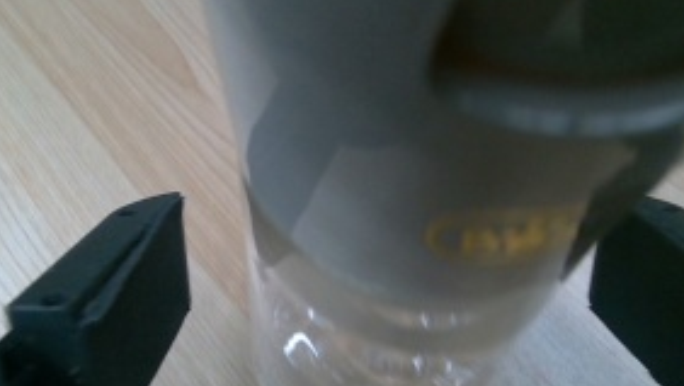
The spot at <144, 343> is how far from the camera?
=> 7.8 centimetres.
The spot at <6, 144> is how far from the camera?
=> 17.9 centimetres.
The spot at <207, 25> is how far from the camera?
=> 20.8 centimetres.
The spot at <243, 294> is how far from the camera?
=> 15.6 centimetres.
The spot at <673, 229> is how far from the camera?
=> 7.8 centimetres.
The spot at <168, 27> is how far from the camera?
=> 20.9 centimetres.
